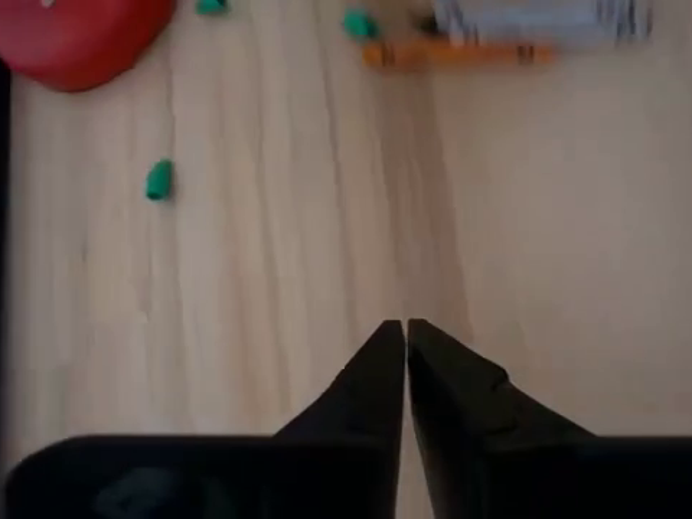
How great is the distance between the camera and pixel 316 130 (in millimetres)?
226

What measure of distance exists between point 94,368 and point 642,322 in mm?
266

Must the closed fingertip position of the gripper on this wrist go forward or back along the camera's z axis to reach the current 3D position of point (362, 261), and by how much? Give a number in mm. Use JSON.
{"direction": "forward", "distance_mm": 99}

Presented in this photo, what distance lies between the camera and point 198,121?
255mm

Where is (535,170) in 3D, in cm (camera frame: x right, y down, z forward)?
(7.6, -3.6, 18.4)

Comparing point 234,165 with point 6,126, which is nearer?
point 234,165

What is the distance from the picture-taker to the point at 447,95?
0.663 feet

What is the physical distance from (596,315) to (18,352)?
313 millimetres

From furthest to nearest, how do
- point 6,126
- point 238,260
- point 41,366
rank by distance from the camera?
point 6,126, point 41,366, point 238,260

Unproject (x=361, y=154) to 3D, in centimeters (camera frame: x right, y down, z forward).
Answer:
(0.7, -4.8, 21.5)

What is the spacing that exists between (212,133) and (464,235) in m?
0.144

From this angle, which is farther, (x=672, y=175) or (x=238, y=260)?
(x=238, y=260)

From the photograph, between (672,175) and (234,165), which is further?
(234,165)

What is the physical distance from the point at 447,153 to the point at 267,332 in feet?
0.379

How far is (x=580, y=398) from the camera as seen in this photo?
16.7cm

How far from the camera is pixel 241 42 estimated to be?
25.0 cm

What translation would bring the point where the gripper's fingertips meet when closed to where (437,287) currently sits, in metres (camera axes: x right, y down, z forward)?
(0.022, -0.008, 0.085)

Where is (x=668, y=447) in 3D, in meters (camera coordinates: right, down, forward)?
(0.024, 0.014, 0.034)

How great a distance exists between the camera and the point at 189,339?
239 millimetres

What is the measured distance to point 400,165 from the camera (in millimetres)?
207

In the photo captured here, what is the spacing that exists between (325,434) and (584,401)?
0.477 ft

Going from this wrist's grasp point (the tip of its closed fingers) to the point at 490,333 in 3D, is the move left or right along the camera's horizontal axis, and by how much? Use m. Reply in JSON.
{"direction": "right", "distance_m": 0.042}

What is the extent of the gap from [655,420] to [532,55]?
0.487ft

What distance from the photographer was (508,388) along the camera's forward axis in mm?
71

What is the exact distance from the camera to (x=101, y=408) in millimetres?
255

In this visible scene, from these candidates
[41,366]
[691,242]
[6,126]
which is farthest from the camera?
[6,126]

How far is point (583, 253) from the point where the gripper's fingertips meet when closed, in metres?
0.101
